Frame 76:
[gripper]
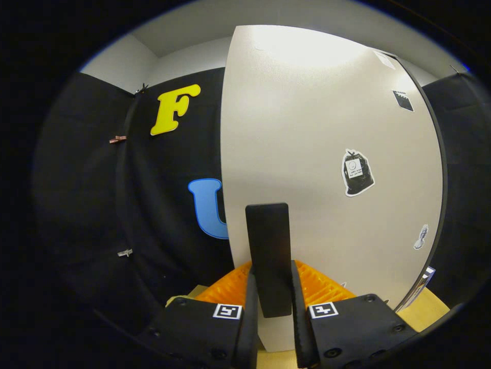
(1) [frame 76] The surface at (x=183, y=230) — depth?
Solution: The estimated depth of the surface at (x=183, y=230) from the camera is 0.681 m.
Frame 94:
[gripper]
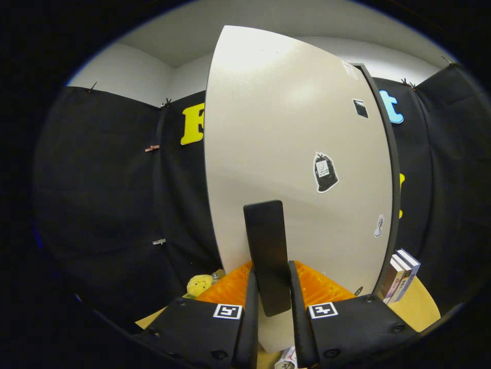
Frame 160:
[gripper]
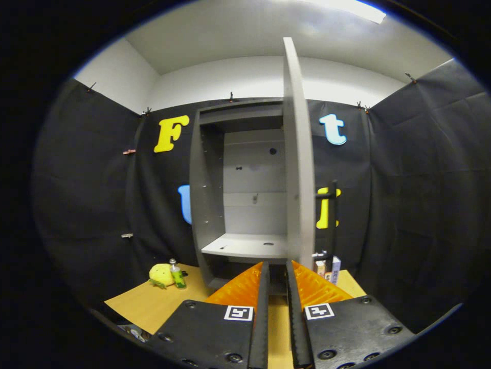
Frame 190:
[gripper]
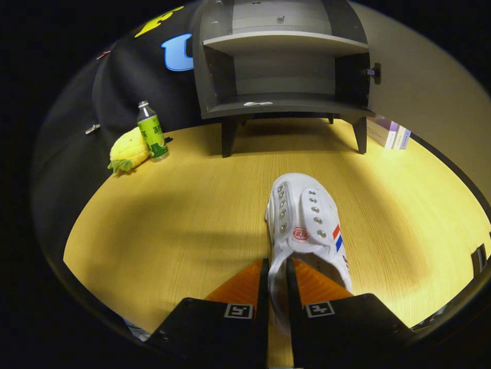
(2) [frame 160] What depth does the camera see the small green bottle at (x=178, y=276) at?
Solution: The small green bottle at (x=178, y=276) lies at roughly 0.648 m from the camera.
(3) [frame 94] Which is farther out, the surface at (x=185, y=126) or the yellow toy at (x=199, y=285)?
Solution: Checking the surface at (x=185, y=126) against the yellow toy at (x=199, y=285), the farther from the camera turns out to be the surface at (x=185, y=126).
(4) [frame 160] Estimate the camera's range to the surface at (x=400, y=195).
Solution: Along the camera's viewing axis, the surface at (x=400, y=195) is 0.614 m out.
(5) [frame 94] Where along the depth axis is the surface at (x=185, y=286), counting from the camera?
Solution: The camera sees the surface at (x=185, y=286) at a depth of 0.907 m.
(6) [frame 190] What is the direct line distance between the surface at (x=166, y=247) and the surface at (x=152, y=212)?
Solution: The segment joining the surface at (x=166, y=247) and the surface at (x=152, y=212) has a length of 0.093 m.
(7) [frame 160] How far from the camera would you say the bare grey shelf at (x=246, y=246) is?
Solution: The bare grey shelf at (x=246, y=246) appears at a camera distance of 0.619 m.
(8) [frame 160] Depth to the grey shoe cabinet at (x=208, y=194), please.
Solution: The distance between the lens and the grey shoe cabinet at (x=208, y=194) is 0.692 m.
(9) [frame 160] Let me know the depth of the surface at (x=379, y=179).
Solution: The range from the camera to the surface at (x=379, y=179) is 0.791 m.
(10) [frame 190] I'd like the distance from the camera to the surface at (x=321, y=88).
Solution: The distance from the camera to the surface at (x=321, y=88) comes out to 0.439 m.
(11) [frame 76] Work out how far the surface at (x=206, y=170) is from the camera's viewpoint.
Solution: The z-distance from the camera to the surface at (x=206, y=170) is 0.672 m.
